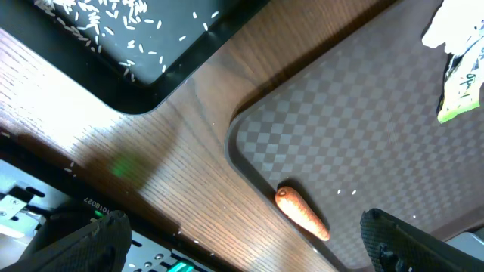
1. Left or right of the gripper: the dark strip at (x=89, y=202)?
left
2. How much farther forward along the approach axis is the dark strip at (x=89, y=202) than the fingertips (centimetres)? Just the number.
11.1
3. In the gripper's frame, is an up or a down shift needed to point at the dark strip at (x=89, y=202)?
down
